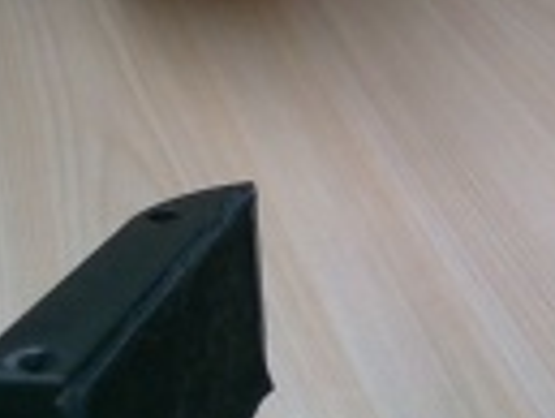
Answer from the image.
Quick one: pixel (552, 2) nearer the lens than pixel (139, 329)? Return a boolean. false
depth from camera for pixel (484, 144)
Round it. Say it as you would aloud. twenty-seven centimetres
How far is pixel (277, 109) from where the picture was taken? Round it. Say it as you would aloud. thirty-one centimetres
What is the true 3D distance from pixel (277, 109) to pixel (479, 398)? Round it. Say it as you would aloud. thirteen centimetres
I'd like the distance from the camera to pixel (505, 273). Round it. Say it as you would aloud. twenty-four centimetres
Which is nearer to us in this shot, pixel (479, 398) or pixel (66, 407)? pixel (66, 407)
How far would I have to move to get from pixel (505, 273) to pixel (552, 2) in a straight line? Round it. Say it as you would aloud. twelve centimetres
Give me the direct distance from pixel (139, 329) to pixel (484, 144). Round it. Say it as you would aloud. twenty-one centimetres
